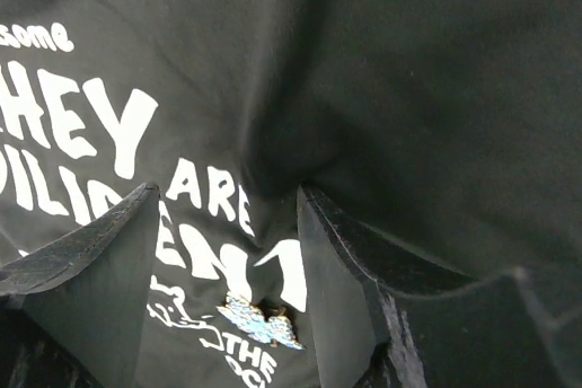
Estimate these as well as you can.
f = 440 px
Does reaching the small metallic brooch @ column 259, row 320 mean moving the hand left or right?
right
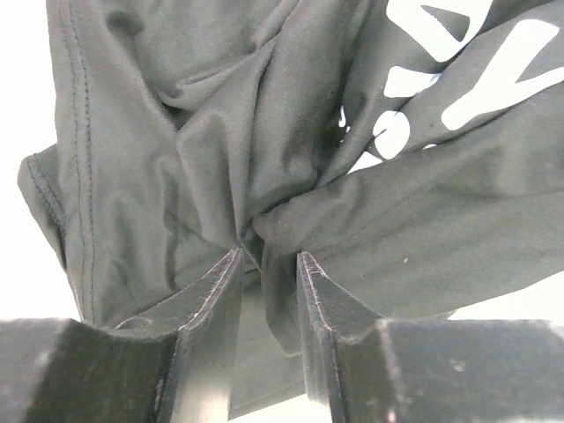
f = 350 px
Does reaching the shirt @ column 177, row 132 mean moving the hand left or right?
left
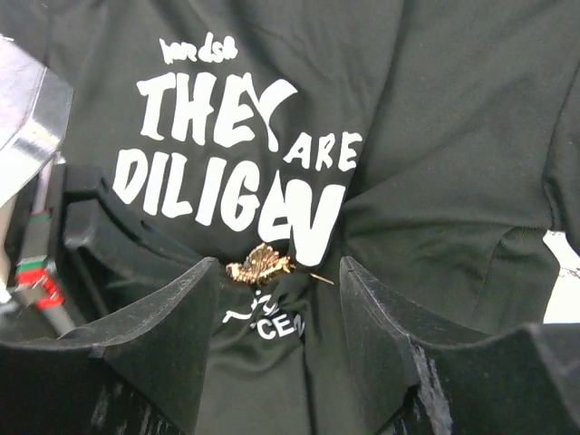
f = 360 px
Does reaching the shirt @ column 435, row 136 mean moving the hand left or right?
right
